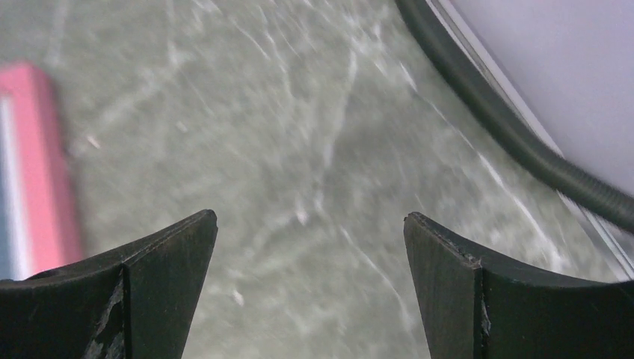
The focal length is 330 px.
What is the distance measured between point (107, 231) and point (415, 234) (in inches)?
9.40

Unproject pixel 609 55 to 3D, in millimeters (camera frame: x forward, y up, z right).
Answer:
(236, 90, 211)

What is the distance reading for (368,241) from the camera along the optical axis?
0.246 m

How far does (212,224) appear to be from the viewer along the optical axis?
0.147 meters

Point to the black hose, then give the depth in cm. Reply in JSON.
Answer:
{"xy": [516, 142], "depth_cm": 25.8}

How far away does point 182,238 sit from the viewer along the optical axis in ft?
0.377

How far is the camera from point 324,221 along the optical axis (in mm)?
252

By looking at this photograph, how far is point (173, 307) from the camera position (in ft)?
0.351

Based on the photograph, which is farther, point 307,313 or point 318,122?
point 318,122

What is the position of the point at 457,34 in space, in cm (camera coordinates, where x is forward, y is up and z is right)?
(33.8, 15.0, 14.2)

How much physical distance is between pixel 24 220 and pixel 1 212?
0.134ft

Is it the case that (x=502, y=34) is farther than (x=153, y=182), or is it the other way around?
(x=502, y=34)

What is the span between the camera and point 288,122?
0.284 m

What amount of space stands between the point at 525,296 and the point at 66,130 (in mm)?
354

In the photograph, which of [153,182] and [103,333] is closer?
[103,333]

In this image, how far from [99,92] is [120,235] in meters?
0.143

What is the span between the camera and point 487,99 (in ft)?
0.875

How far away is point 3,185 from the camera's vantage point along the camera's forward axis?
26.7 centimetres
